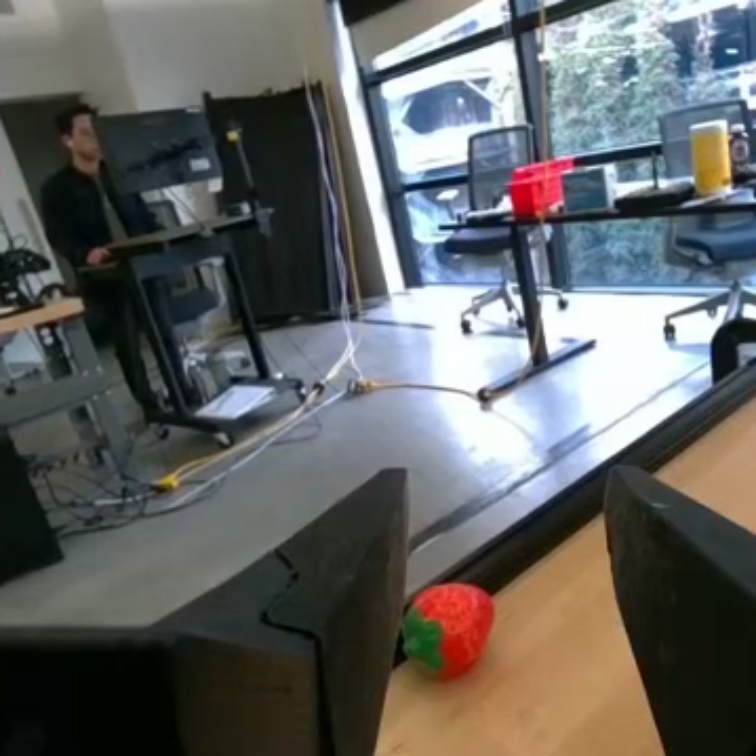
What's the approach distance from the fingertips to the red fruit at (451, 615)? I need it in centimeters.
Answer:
17.7 cm.
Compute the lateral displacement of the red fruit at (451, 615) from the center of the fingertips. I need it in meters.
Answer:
Left by 0.010 m.
